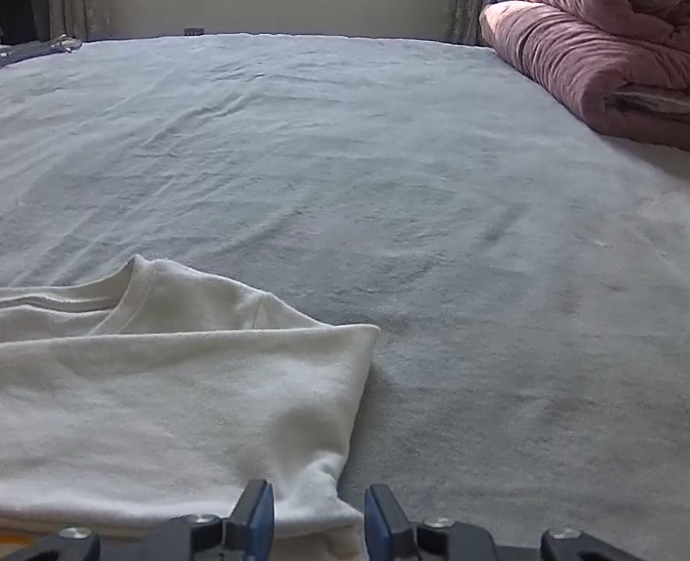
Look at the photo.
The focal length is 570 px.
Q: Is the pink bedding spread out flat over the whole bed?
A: No, it's bundled up
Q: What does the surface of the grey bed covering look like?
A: Soft and slightly wrinkled
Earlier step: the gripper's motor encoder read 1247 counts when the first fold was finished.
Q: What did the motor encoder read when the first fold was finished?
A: 1247 counts
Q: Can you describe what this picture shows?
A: A gripper is at the edge of a partly folded cream top lying on a grey bed cover, with a bundle of pink bedding at the back right.
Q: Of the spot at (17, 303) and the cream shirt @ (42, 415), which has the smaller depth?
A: The cream shirt @ (42, 415)
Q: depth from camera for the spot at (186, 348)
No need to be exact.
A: 0.25 m
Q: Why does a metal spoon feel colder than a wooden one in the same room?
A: Metal conducts heat away from your hand faster than wood does.
